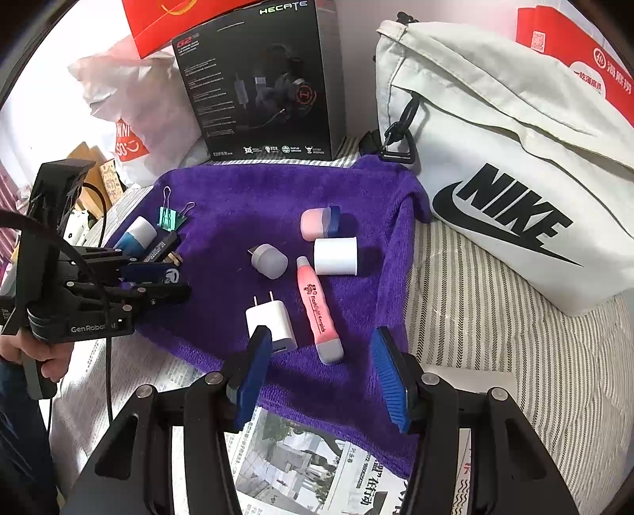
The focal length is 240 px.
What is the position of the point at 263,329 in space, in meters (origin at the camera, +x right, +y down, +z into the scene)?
(-0.028, 0.028, 0.110)

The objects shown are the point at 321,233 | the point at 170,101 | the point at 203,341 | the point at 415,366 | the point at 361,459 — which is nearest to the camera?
the point at 415,366

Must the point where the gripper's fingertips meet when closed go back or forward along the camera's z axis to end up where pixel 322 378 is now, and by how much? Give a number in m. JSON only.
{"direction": "forward", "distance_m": 0.019}

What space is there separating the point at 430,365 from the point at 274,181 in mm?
229

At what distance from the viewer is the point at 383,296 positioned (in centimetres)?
15.7

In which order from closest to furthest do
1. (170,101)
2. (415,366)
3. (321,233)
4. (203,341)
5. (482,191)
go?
(415,366) < (482,191) < (203,341) < (321,233) < (170,101)

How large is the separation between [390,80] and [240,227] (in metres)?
0.202

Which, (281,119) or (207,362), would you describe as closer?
(207,362)

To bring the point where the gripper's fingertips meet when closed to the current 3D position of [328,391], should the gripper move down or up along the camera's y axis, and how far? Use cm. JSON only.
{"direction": "down", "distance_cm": 4.1}

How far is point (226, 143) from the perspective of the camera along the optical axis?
1.040 feet

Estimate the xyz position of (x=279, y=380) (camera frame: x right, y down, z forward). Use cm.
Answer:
(-2.8, 7.3, 14.9)

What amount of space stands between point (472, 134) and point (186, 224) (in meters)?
0.303

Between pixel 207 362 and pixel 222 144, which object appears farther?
pixel 222 144

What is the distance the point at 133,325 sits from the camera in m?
0.121

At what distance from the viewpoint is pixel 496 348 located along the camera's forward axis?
0.476 ft

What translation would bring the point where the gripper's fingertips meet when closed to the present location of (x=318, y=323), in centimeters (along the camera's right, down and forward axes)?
(-0.4, -0.1, 2.9)

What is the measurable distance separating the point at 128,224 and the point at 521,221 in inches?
16.35

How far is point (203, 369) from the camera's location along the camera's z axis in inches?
4.99

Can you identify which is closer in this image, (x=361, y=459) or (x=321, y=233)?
(x=361, y=459)

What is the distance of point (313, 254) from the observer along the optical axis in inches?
8.17

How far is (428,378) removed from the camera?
0.248 ft

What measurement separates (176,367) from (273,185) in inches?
8.06

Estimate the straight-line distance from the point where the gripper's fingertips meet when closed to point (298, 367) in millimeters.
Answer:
41

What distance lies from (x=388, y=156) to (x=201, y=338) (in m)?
0.216

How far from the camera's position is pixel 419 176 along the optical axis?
0.194 m

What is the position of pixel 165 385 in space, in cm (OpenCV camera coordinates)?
(-12.9, 9.4, 15.3)

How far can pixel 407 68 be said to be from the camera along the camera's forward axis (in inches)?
5.50
